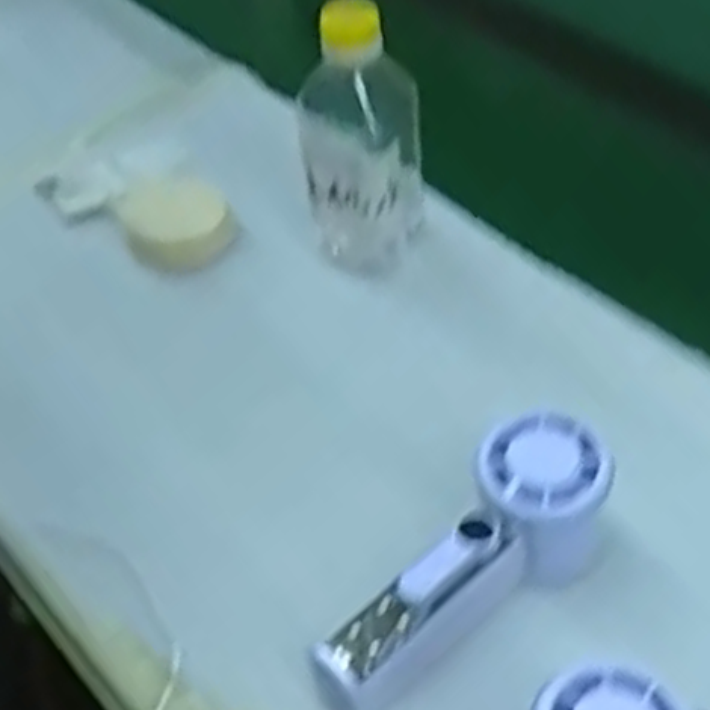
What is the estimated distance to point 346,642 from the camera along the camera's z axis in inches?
16.80

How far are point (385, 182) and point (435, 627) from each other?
258 mm

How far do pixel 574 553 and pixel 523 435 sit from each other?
5.8cm

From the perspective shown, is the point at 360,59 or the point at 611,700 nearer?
the point at 611,700

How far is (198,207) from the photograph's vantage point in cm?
65.3

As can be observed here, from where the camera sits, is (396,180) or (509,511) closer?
(509,511)

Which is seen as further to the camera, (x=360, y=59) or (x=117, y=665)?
(x=360, y=59)

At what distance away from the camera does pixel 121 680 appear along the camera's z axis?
1.464 ft

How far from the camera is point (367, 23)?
1.790 ft

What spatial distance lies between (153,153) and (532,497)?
1.318 ft

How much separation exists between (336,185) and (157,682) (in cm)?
28.4

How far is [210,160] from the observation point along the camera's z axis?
0.744m

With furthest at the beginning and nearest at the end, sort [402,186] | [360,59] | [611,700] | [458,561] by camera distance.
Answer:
[402,186]
[360,59]
[458,561]
[611,700]

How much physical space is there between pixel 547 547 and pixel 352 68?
26.2 cm

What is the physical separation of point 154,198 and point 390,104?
0.592 ft

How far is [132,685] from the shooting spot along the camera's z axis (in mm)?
443

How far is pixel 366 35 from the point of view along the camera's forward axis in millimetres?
548

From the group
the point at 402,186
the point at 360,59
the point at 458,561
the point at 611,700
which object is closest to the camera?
the point at 611,700

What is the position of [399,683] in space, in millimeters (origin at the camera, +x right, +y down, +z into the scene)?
(18, 132, 426)

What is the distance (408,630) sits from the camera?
1.390ft

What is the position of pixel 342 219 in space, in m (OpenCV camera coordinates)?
(-0.007, -0.076, 0.614)

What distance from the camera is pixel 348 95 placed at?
0.573 m

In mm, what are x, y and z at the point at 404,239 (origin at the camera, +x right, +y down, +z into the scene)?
(29, -67, 633)
